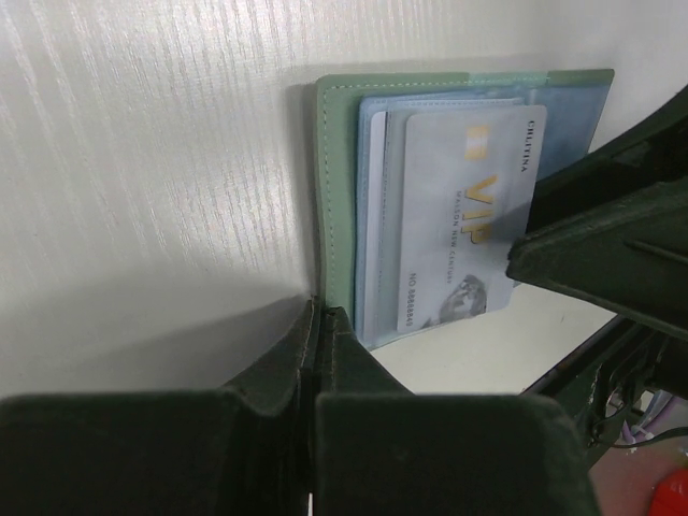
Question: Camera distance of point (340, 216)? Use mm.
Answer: 138 mm, roughly.

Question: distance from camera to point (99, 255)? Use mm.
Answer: The camera is 107 mm from point (99, 255).

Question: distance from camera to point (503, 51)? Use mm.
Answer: 173 mm, roughly.

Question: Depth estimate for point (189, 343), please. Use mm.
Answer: The camera is 128 mm from point (189, 343).

